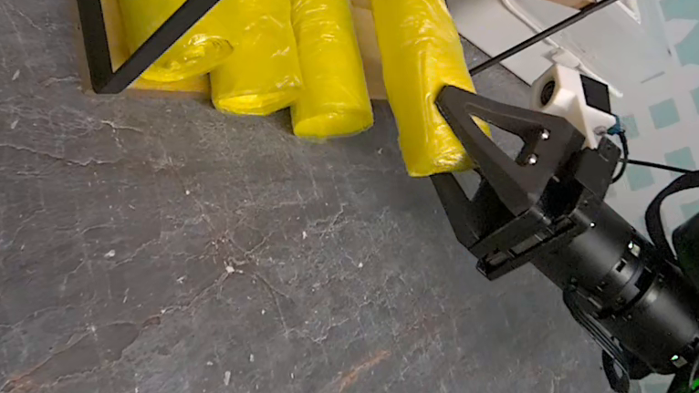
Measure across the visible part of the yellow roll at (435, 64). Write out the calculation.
Real span ≈ 5.1 cm
Endpoints: (383, 75), (464, 58)
Span in pixels = √((464 − 383)² + (75 − 58)²) = 83 px
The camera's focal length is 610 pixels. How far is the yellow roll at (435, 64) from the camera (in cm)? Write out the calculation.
Depth = focal length × real span ÷ span in pixels = 610 × 5.1 ÷ 83 = 37.5 cm
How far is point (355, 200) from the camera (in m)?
0.44
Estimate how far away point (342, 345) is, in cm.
38.4
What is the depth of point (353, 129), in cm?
41.0
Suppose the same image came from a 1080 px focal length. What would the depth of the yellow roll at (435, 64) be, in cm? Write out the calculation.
Depth = focal length × real span ÷ span in pixels = 1080 × 5.1 ÷ 83 = 66.4 cm
